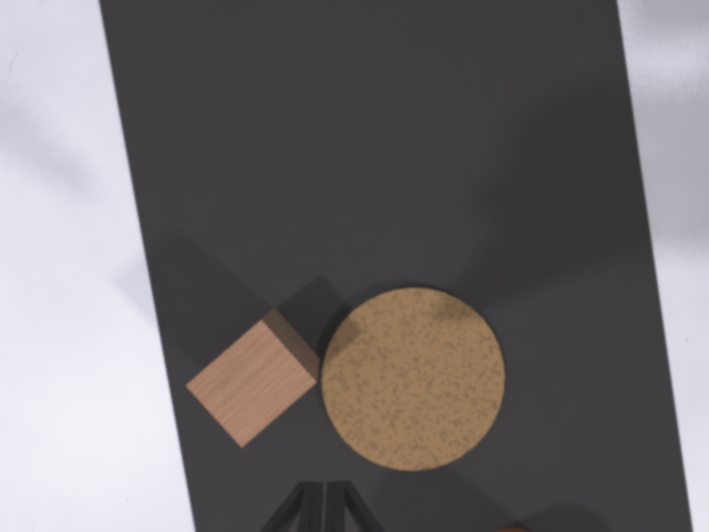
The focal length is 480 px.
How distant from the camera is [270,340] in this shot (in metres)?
0.183

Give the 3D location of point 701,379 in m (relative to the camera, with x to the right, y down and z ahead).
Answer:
(0.171, 0.056, 0.235)

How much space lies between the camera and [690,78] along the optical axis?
0.755 ft

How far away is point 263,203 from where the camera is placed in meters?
0.222

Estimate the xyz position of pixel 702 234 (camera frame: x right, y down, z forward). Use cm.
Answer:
(17.0, -1.5, 23.3)

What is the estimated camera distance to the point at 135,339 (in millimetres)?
223

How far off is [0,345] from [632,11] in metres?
0.336

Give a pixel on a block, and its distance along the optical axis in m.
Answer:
(257, 377), 0.184 m

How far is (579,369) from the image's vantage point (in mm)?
231

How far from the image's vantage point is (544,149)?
0.227 meters

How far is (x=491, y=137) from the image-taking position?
0.226 metres

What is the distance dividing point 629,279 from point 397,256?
0.114 m

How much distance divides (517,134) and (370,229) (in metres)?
0.083

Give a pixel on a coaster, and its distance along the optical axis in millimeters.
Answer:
(412, 378), 223 millimeters

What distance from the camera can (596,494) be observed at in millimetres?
233

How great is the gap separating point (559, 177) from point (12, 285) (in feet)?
0.855
